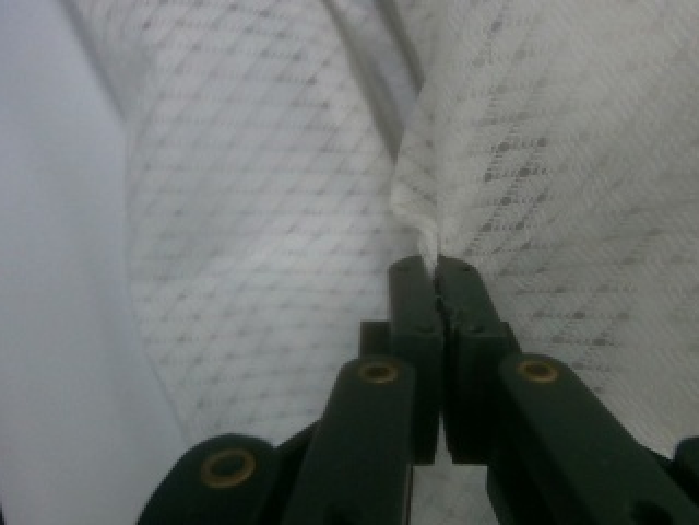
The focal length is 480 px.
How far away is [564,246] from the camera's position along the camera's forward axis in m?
0.117

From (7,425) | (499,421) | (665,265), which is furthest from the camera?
(7,425)

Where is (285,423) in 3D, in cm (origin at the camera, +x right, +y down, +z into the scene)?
(-1.6, 4.0, 11.9)

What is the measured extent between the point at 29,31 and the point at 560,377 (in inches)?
6.95

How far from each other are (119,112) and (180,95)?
4.2cm

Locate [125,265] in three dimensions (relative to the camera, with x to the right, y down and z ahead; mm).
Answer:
(-55, 1, 122)

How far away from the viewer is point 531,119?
0.371ft

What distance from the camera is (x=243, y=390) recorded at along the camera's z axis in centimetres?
11.8

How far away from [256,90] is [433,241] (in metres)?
0.059

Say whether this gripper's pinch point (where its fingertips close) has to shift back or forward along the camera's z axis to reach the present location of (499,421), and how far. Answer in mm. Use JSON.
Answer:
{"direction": "back", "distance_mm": 41}

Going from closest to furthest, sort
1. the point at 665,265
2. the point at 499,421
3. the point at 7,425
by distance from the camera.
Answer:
the point at 499,421
the point at 665,265
the point at 7,425

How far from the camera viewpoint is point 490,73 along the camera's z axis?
114 millimetres

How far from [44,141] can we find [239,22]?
0.071 metres

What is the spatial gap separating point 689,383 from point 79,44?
19.2 cm

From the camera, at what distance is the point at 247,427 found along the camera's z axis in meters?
0.116

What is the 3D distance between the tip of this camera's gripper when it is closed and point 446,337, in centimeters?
2.9

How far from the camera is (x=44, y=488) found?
0.123 metres

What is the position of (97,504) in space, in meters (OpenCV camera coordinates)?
(-0.063, 0.060, 0.122)

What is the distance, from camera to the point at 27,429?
127 mm

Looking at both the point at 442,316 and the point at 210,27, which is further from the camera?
the point at 210,27

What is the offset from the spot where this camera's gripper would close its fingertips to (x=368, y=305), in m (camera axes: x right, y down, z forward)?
(-0.012, 0.005, 0.018)

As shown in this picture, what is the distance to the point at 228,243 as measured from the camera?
12.2 centimetres

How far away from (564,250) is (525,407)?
6.7 centimetres

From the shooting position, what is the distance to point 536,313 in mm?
118

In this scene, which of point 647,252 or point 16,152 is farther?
point 16,152

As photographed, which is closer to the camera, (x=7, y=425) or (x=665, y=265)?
(x=665, y=265)

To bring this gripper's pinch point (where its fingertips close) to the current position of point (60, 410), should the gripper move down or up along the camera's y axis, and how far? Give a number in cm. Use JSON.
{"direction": "down", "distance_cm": 3.2}
